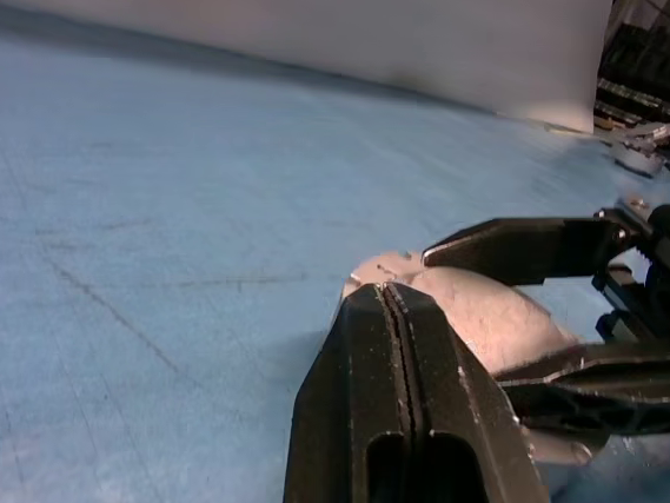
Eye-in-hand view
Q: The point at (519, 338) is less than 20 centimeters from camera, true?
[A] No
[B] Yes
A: [B] Yes
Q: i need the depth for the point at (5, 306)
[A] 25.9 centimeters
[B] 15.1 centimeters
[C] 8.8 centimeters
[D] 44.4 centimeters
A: [B] 15.1 centimeters
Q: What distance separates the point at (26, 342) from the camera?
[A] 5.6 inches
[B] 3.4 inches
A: [A] 5.6 inches
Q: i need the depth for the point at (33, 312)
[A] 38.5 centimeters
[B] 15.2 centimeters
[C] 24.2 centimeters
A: [B] 15.2 centimeters
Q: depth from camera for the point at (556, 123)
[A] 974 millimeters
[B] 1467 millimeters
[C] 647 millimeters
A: [A] 974 millimeters
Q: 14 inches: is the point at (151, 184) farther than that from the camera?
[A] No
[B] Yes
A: [A] No
